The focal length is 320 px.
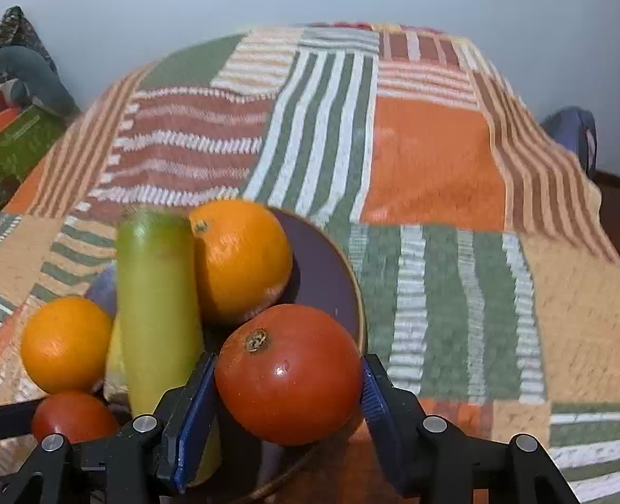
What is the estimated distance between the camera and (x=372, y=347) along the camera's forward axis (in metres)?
0.149

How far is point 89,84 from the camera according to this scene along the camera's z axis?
1034 mm

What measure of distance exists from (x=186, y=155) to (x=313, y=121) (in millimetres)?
130

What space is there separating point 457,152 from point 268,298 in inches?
8.14

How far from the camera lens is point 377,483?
0.101 meters

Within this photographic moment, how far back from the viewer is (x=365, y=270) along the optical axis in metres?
0.183

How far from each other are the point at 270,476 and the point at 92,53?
151.8cm

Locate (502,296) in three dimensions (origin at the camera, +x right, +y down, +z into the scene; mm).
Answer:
(110, 22, 160)

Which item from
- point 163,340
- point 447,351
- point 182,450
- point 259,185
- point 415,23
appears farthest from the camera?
point 415,23

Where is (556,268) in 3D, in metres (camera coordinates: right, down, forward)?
(0.165, 0.006, 0.171)

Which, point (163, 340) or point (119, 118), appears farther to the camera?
point (119, 118)

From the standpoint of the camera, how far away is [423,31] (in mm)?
406

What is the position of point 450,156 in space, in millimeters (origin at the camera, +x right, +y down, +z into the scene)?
(119, -82, 247)

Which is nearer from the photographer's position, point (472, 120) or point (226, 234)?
point (226, 234)

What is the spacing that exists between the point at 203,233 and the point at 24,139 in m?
1.457

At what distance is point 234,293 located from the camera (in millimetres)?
142

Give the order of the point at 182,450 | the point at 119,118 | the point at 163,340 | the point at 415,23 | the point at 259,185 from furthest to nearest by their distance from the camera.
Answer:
the point at 415,23 → the point at 119,118 → the point at 259,185 → the point at 163,340 → the point at 182,450

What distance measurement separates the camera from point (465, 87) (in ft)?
1.037

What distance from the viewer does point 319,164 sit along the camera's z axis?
274 mm

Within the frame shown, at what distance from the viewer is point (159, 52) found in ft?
3.201

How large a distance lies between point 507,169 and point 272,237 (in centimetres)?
21.8

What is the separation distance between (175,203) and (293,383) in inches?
9.55

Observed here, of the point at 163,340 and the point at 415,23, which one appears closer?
the point at 163,340
